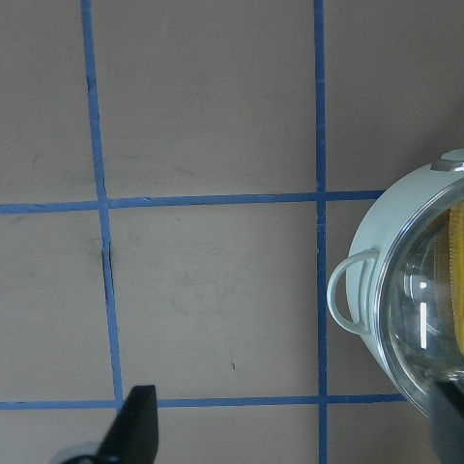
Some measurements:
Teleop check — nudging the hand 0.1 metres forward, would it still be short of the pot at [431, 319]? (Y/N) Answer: Y
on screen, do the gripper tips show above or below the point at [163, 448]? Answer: Above
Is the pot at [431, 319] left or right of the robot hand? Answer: Right
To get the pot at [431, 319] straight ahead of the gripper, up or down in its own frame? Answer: Down
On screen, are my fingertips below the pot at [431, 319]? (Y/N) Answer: Y
